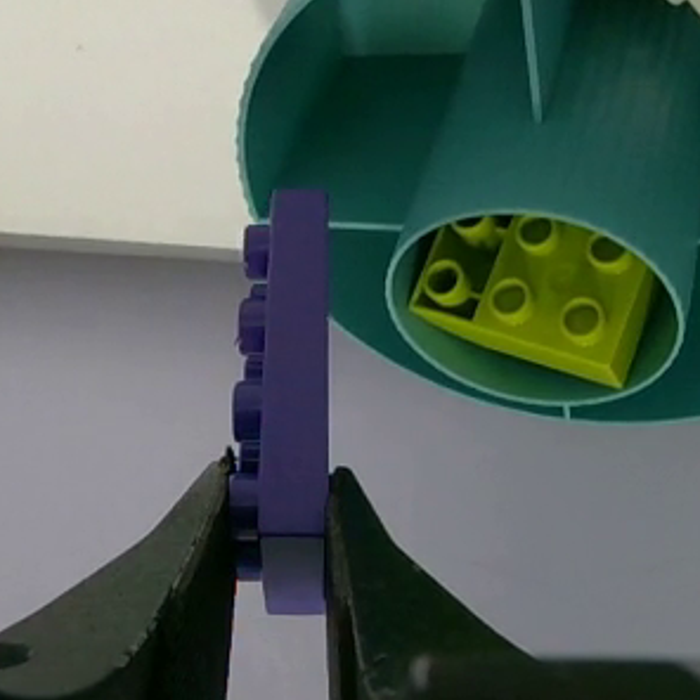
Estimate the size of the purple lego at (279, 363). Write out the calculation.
True span ≈ 6.9 cm
Edge pixels: (279, 192), (279, 611)
Apparent span = 611 - 192 = 419 px
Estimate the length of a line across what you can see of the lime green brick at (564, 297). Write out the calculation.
True span ≈ 4.9 cm
Edge pixels: (431, 255), (645, 323)
Apparent span = √((645 - 431)² + (323 - 255)²) = 225 px
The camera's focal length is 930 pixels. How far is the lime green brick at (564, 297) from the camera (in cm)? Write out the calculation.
Distance from the camera = focal length · true span / apparent span = 930 · 4.9 / 225 = 20.3 cm
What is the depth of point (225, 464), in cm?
14.5
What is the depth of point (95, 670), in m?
0.070
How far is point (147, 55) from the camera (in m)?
0.333
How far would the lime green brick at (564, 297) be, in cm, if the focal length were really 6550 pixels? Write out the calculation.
Distance from the camera = focal length · true span / apparent span = 6550 · 4.9 / 225 = 142.6 cm
